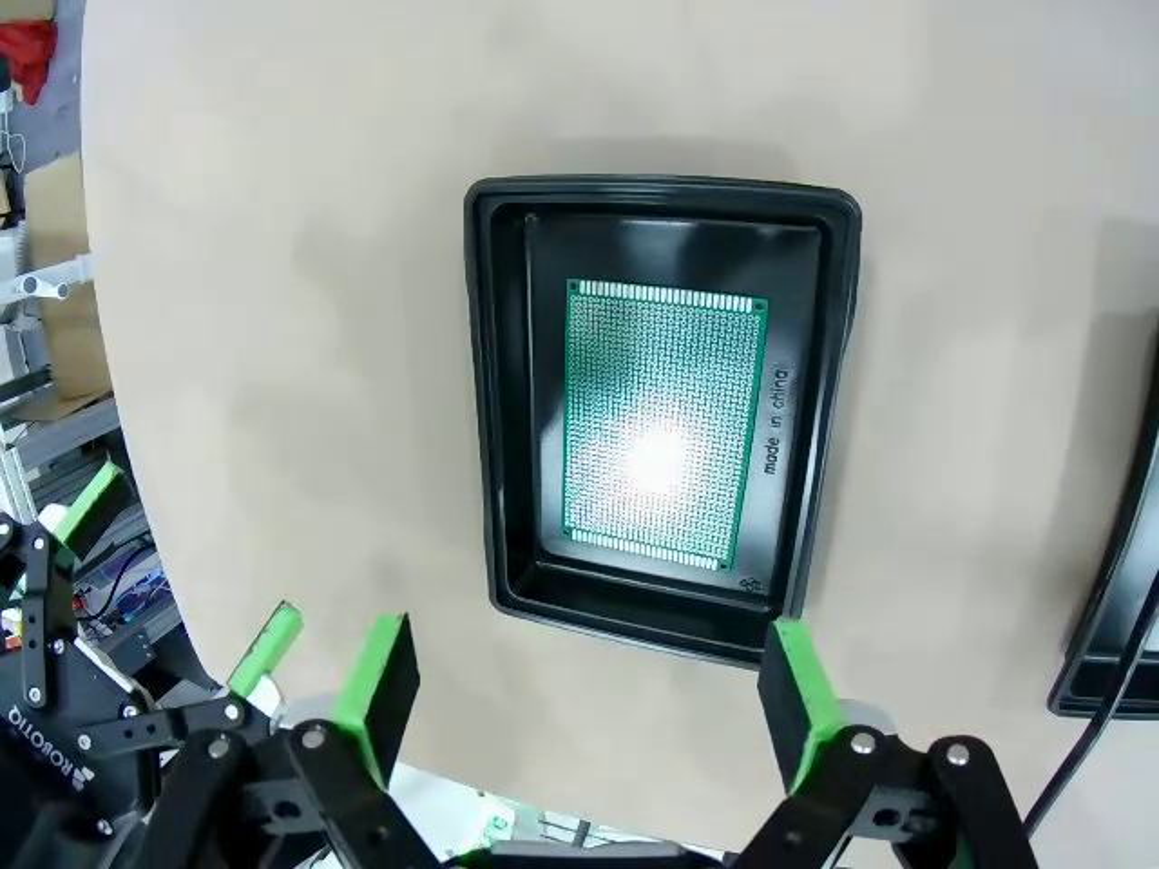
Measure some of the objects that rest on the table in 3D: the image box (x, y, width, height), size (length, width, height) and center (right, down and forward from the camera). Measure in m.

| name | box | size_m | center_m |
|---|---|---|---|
| black plastic tray | [465, 176, 395, 488] | [0.189, 0.140, 0.031] | [0.028, -0.004, 0.254] |

